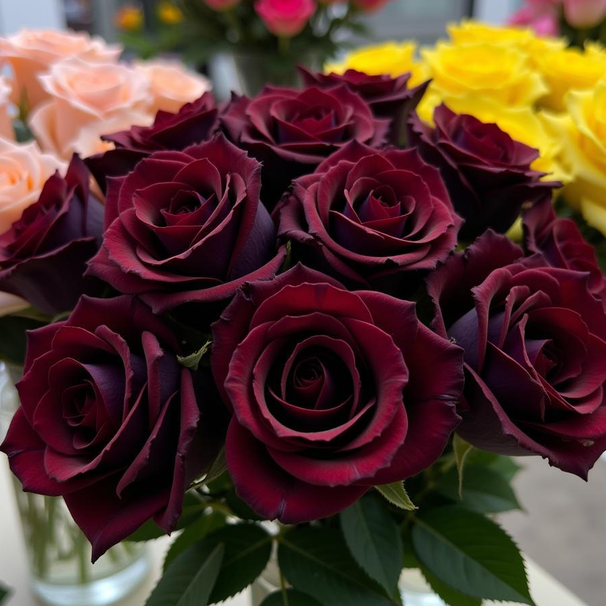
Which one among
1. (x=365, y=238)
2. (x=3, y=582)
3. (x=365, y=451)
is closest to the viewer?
(x=365, y=451)

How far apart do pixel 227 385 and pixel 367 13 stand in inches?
36.8

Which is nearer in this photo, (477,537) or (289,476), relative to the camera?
(289,476)

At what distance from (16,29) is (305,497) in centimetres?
166

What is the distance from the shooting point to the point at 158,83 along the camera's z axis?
1.71ft

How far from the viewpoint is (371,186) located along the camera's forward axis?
311 mm

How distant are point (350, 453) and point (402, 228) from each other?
0.11 meters

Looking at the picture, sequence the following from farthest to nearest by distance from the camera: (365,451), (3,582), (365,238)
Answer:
1. (3,582)
2. (365,238)
3. (365,451)

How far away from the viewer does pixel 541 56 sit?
51 centimetres

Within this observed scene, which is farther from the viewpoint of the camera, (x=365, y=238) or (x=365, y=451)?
(x=365, y=238)

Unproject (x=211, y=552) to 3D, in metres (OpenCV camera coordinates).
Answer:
(-0.05, 0.13, 0.36)

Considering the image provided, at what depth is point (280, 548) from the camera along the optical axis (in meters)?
0.37

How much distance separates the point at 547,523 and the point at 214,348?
1110 millimetres

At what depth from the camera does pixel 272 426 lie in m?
0.24

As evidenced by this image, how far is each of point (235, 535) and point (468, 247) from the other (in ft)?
0.66

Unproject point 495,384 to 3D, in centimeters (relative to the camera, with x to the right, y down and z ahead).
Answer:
(8, 3, 27)

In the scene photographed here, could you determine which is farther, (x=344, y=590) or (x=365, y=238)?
(x=344, y=590)

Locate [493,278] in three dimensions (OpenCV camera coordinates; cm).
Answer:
(8, -1, 28)

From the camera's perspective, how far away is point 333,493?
25 centimetres

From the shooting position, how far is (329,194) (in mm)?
300

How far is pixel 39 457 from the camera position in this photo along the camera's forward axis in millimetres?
280

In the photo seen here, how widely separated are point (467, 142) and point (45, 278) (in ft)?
0.75

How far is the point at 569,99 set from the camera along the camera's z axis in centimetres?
43
